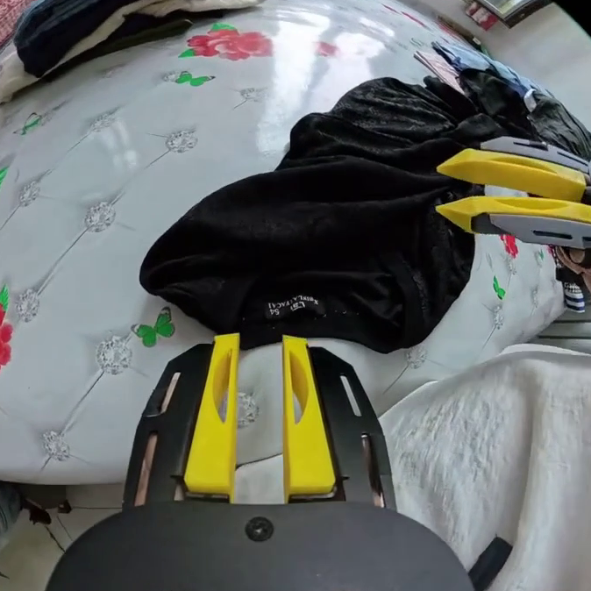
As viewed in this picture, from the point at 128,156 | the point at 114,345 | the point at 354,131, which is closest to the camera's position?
the point at 114,345

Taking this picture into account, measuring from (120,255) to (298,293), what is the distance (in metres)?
0.177

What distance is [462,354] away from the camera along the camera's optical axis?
29.3 cm

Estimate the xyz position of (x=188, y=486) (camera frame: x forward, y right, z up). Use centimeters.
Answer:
(5.0, -2.9, -5.2)

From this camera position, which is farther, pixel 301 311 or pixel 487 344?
pixel 487 344

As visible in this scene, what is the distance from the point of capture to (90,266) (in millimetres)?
190

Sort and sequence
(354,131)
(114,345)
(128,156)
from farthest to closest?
(354,131)
(128,156)
(114,345)

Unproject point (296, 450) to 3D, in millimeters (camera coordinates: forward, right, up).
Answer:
(64, 1, -46)

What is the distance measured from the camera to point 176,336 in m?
0.200

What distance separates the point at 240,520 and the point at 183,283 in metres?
0.186

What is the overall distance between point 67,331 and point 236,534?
24.7 cm

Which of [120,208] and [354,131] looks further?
[354,131]

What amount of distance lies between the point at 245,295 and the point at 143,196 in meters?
0.155

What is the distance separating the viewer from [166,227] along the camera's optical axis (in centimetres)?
21.9

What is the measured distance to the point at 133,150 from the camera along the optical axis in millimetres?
221

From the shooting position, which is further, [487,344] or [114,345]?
[487,344]

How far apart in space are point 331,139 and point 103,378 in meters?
0.348

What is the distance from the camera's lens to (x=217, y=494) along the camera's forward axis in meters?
0.050

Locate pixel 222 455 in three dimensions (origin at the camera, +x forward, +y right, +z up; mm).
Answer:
(59, -21, -46)

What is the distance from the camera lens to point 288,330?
0.731 ft

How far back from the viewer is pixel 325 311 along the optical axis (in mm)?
232

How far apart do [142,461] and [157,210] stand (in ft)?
0.774

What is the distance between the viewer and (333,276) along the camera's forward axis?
0.234 metres
